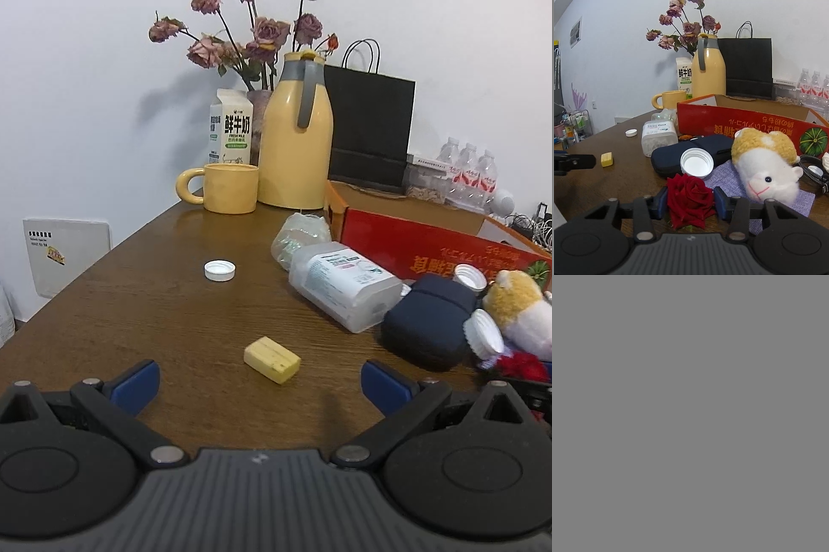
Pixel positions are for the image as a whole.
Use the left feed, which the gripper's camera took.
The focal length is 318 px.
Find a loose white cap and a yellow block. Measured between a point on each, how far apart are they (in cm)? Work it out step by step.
Loose white cap: pixel (219, 270), depth ≈ 30.8 cm
Yellow block: pixel (271, 360), depth ≈ 19.4 cm
Difference across the image ≈ 7.7 cm
Depth difference = 30.8 − 19.4 = 11.4 cm
Straight-line distance = √(difference across the image² + depth difference²) = √(7.7² + 11.4²) = 13.8 cm
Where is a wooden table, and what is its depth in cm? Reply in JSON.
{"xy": [161, 306], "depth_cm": 25.9}
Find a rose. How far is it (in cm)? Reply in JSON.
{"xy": [523, 364], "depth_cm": 16.9}
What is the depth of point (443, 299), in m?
0.250
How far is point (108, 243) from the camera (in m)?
0.951
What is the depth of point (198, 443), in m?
0.148
